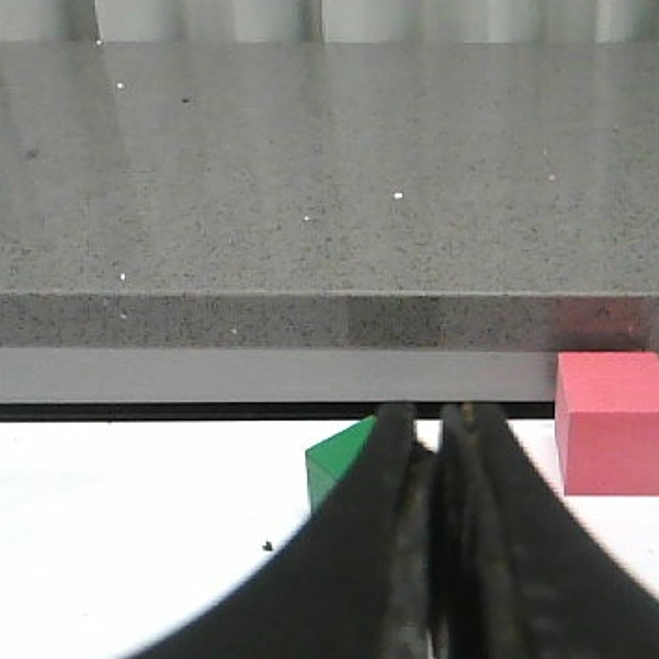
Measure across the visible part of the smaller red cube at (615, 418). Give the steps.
True span ≈ 8.2 cm
Edges: (615, 352), (615, 494)
Span in the image = 494 - 352 = 142 px
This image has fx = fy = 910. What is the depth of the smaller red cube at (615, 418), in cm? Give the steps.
Depth = focal length · true span / span in the image = 910 · 8.2 / 142 = 52.5 cm
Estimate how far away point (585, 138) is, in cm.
79.0
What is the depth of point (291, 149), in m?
0.77
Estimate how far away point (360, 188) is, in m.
0.69
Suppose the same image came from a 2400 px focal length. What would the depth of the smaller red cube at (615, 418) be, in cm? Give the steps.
Depth = focal length · true span / span in the image = 2400 · 8.2 / 142 = 138.6 cm
